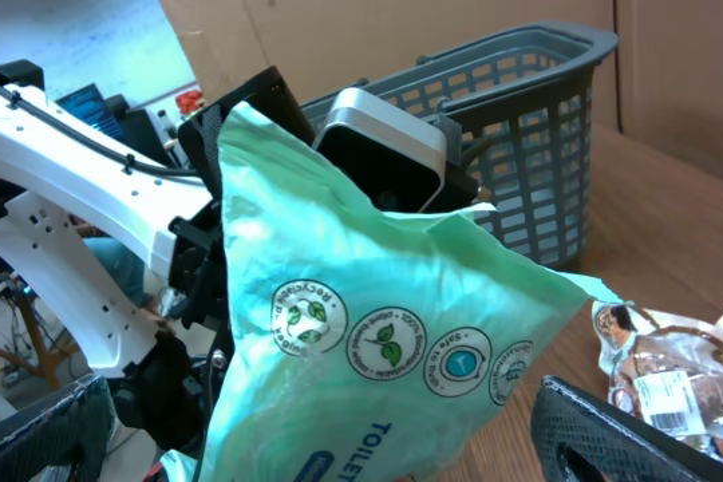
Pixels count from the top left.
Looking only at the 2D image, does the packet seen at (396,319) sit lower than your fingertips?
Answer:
No.
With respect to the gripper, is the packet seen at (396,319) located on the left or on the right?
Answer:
The packet seen at (396,319)? right.
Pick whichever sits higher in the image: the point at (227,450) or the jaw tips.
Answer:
The jaw tips are higher in the image.
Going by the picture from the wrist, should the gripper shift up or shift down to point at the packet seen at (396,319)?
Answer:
It's up.
